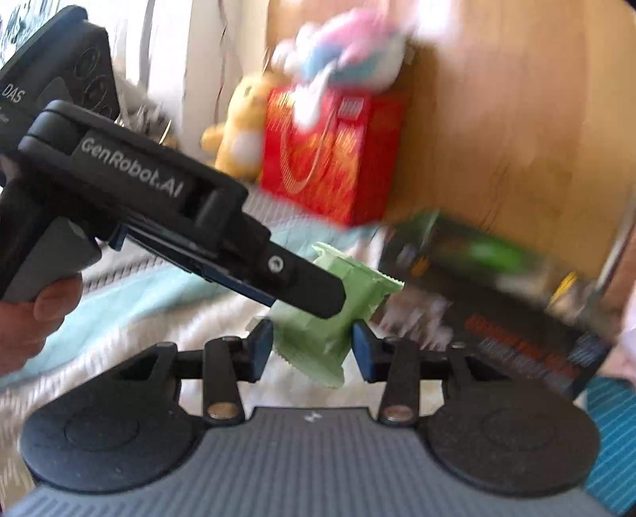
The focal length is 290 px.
Camera-to-pixel column 144, row 99 range in centimetres? -> 68.6 cm.
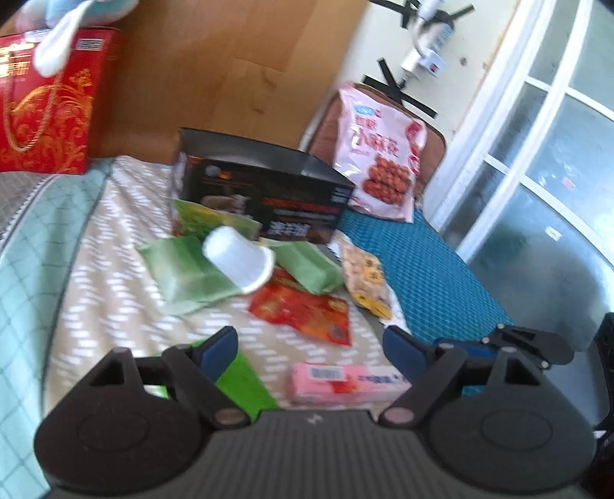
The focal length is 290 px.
Camera-to-pixel column 322, row 212 range in centimetres? -> 33.2 cm.
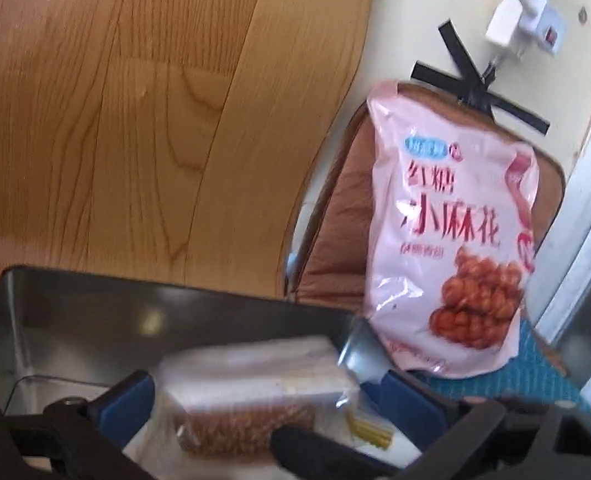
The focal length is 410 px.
Camera-to-pixel column 540, row 338 range in centimetres? -> 49.3 cm.
